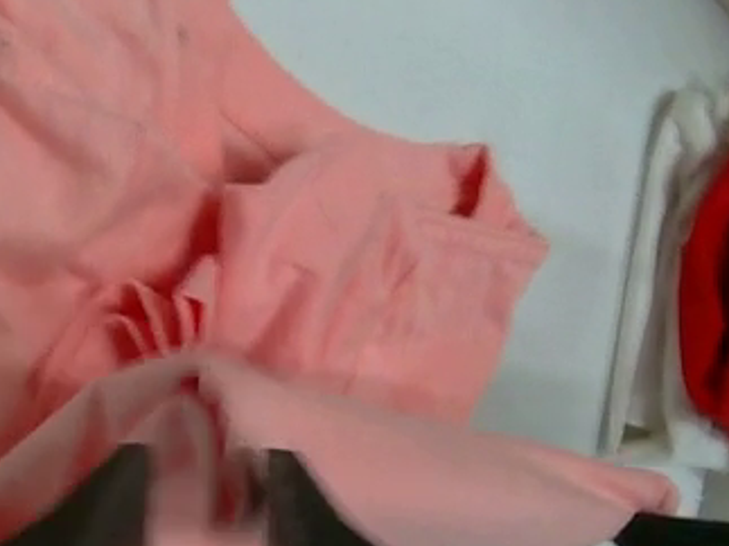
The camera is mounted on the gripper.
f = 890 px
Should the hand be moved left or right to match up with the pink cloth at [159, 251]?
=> left
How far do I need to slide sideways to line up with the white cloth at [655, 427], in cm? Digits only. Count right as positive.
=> 24.5
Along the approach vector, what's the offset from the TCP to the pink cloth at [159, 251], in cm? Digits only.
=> 9.9
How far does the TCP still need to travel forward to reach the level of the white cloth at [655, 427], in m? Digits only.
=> 0.215
